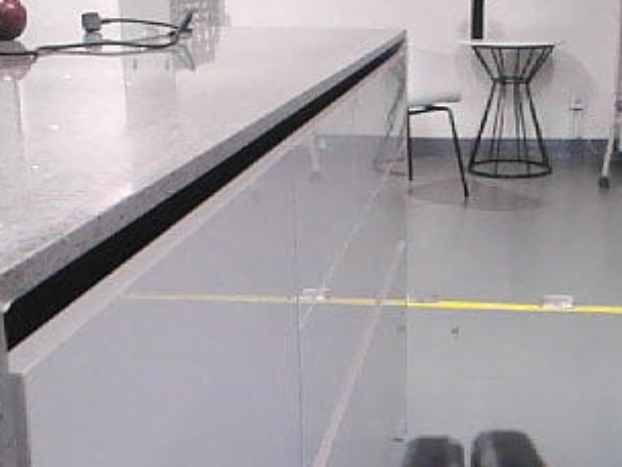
Operator: What's the camera depth reading for the red ball near (5, 15)?
(A) 183 cm
(B) 551 cm
(C) 264 cm
(D) 382 cm
Robot: (A) 183 cm
Operator: What's the camera depth reading for pixel (269, 371)?
(A) 94 cm
(B) 132 cm
Robot: (A) 94 cm
Operator: What's the camera depth reading for pixel (41, 218)?
(A) 54 cm
(B) 193 cm
(C) 102 cm
Robot: (A) 54 cm
Operator: What's the camera depth reading for pixel (342, 425)?
(A) 141 cm
(B) 90 cm
(C) 223 cm
Robot: (A) 141 cm
Operator: What's the camera depth reading for pixel (336, 392)?
(A) 39 cm
(B) 21 cm
(C) 134 cm
(D) 73 cm
Robot: (C) 134 cm
Operator: What's the camera depth reading for pixel (107, 269)?
(A) 122 cm
(B) 57 cm
Robot: (B) 57 cm
Operator: I'd like to know the distance between the red ball near (5, 15) and pixel (41, 218).
(A) 304 cm
(B) 140 cm
Robot: (B) 140 cm
